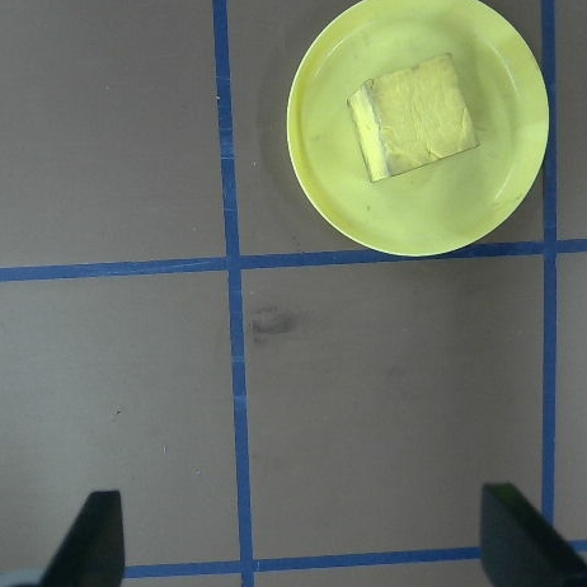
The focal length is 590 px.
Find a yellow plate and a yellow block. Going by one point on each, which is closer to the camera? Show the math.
Yellow plate: pixel (338, 193), depth: about 43.2 cm
Yellow block: pixel (414, 117), depth: about 37.1 cm
Depths: 37.1 < 43.2
Answer: yellow block
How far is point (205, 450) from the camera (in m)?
0.452
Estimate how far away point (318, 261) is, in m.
0.439
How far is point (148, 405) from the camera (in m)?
0.448
